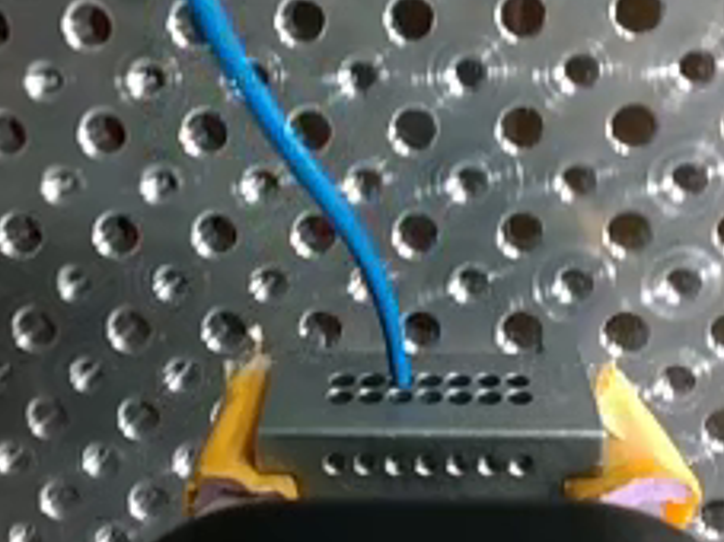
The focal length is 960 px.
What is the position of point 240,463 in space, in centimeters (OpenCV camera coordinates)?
(-1.5, 2.3, 11.8)

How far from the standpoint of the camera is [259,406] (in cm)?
12.6

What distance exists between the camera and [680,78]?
169 mm

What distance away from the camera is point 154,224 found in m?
0.193

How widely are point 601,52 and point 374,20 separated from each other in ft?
0.135

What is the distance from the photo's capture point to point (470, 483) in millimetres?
114

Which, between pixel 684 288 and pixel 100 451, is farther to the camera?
pixel 100 451

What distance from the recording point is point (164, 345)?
201mm

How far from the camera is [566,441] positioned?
110mm

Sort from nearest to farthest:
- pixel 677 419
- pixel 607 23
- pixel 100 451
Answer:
1. pixel 607 23
2. pixel 677 419
3. pixel 100 451

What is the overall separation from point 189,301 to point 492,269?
0.202 ft

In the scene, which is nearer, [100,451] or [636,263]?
[636,263]

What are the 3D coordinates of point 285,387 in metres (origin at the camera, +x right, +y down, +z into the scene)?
(-0.010, 0.015, 0.122)

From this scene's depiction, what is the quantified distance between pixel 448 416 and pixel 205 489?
31 millimetres

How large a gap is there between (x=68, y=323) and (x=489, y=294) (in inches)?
3.43

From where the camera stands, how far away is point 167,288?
0.198 meters

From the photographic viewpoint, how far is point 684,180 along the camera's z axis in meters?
0.176

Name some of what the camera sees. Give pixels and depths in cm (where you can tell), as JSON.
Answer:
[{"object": "blue cable", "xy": [282, 122]}, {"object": "grey connector", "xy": [432, 419], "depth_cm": 11.4}]
